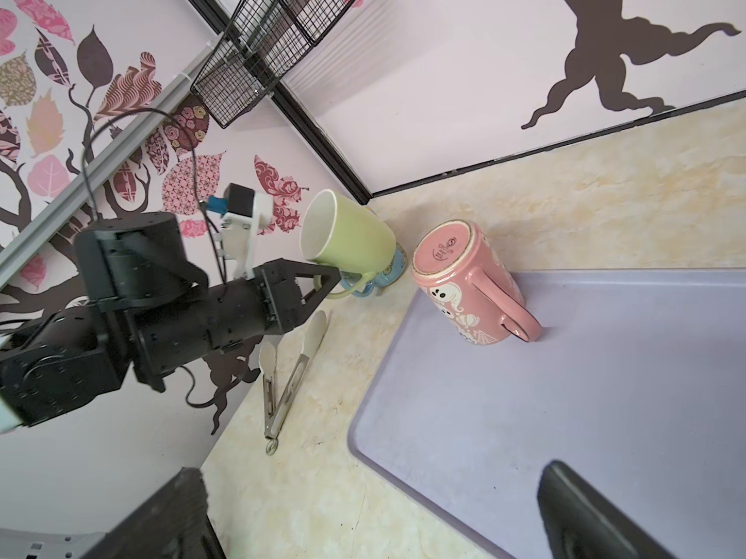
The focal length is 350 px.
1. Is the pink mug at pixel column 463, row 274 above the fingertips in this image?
yes
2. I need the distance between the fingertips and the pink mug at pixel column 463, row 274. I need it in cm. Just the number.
27.6
